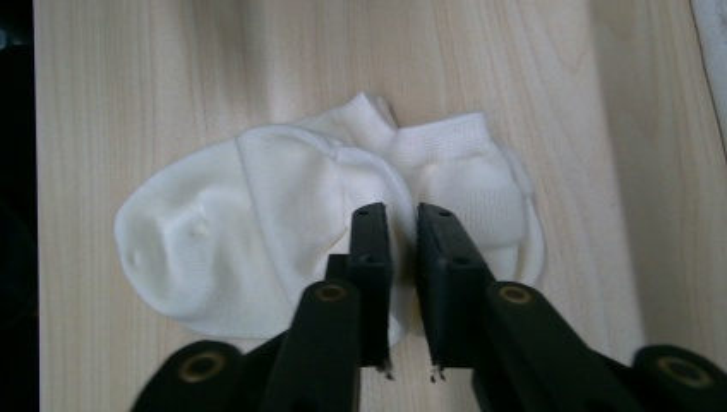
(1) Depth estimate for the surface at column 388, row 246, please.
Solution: approx. 78 mm
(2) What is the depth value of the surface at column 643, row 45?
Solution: approx. 139 mm
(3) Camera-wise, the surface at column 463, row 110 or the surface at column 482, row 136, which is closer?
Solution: the surface at column 482, row 136
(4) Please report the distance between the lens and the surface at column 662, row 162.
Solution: approx. 133 mm
